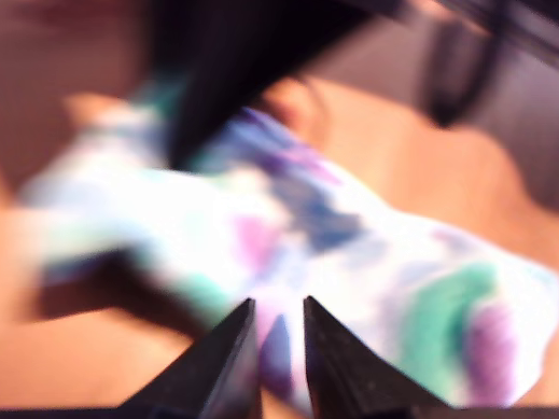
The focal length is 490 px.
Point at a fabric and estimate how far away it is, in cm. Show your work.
Pixel: (270, 224)
Edge pixels: (64, 153), (531, 386)
Apparent size = sqrt((531 - 64)^2 + (386 - 153)^2) = 522 px
Physical size ≈ 17.0 cm
Distance from the camera = focal length * physical size / apparent size = 490 * 17.0 / 522 = 16.0 cm
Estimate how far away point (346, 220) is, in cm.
17.5
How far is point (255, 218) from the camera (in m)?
0.167
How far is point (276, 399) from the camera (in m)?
0.161
